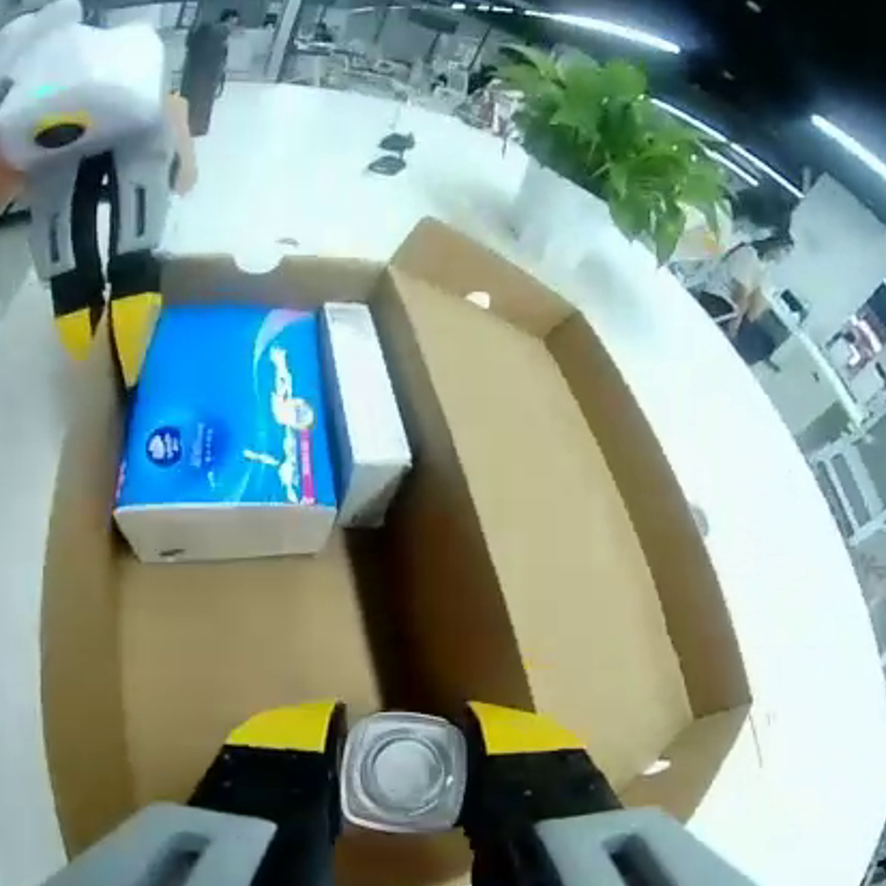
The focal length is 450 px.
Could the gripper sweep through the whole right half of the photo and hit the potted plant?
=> yes
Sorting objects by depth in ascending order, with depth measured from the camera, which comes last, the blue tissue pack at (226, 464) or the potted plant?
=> the potted plant
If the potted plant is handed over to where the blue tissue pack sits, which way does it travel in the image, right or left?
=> left
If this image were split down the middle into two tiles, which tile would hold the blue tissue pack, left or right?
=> left
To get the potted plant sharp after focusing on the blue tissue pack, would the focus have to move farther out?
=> yes
